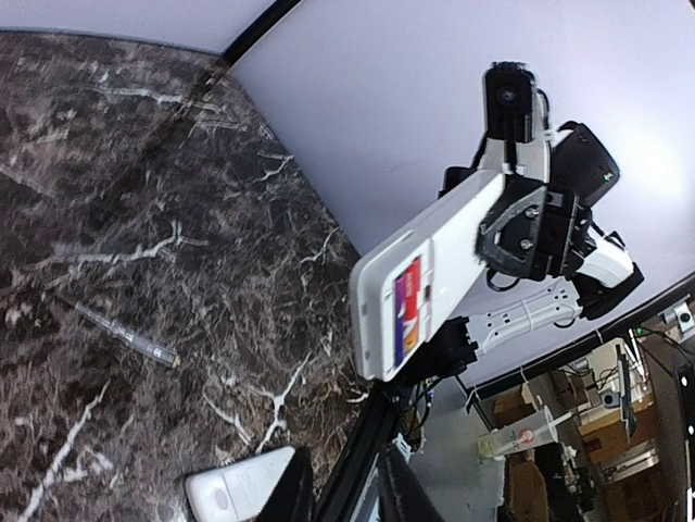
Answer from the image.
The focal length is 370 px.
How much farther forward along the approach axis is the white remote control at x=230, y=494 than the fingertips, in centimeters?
10.6
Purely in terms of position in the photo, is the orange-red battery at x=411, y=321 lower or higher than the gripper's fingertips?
higher
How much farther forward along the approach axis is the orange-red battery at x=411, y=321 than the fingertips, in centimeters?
5.9
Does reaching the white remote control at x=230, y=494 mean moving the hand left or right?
left
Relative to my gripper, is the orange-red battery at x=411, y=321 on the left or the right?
right
